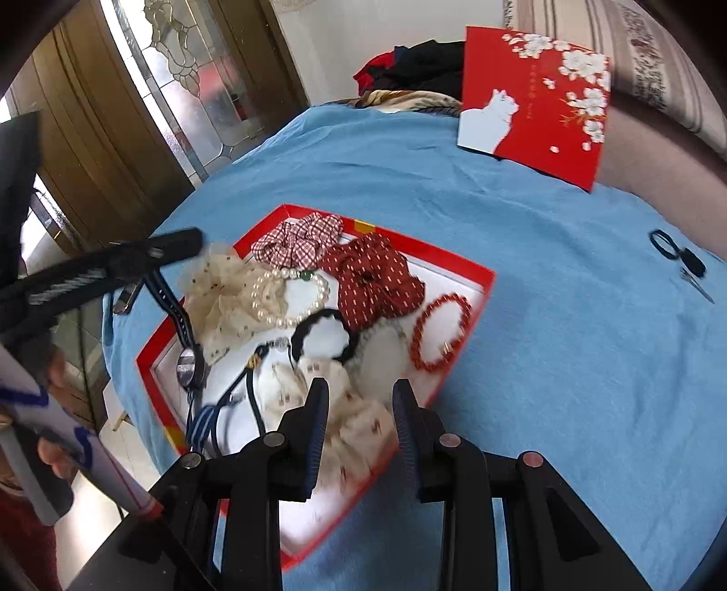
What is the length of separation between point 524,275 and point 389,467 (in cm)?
19.7

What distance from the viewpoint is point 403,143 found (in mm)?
412

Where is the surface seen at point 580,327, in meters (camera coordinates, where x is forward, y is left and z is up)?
(0.180, -0.185, -0.011)

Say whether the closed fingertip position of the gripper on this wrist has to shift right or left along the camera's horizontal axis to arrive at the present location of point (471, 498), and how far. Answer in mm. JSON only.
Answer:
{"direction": "right", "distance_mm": 26}

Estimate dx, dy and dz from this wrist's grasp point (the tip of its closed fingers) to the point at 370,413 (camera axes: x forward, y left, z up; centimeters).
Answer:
(3.1, -0.6, -2.3)

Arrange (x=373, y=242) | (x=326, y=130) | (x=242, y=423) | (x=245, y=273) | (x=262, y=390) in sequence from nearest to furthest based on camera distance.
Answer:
(x=262, y=390), (x=242, y=423), (x=373, y=242), (x=245, y=273), (x=326, y=130)

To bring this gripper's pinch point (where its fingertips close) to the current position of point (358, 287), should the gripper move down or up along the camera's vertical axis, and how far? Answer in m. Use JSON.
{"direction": "up", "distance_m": 0.057}

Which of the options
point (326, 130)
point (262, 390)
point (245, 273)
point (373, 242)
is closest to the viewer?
point (262, 390)

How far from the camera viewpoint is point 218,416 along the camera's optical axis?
18.7 centimetres

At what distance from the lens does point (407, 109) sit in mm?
480

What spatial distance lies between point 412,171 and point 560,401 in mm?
333

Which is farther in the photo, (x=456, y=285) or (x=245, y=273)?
(x=245, y=273)

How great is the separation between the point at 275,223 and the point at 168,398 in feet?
0.770

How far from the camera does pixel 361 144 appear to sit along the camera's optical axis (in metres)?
0.438

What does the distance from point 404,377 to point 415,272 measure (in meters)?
0.097

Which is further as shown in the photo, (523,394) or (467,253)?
(467,253)

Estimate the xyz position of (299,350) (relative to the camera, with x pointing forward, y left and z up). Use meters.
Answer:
(0.218, 0.047, -0.029)

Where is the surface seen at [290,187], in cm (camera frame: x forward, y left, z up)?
(39.6, 10.6, 19.6)

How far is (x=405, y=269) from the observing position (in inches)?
8.36

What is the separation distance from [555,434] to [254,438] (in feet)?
0.720

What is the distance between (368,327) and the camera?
0.725 feet

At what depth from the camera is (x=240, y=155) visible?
0.856 m

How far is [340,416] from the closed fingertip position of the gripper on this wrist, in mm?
44

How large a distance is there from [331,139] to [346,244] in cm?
38.4

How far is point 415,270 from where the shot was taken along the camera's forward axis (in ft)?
0.806

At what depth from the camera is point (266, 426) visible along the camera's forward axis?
0.548 feet

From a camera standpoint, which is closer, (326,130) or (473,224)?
(473,224)
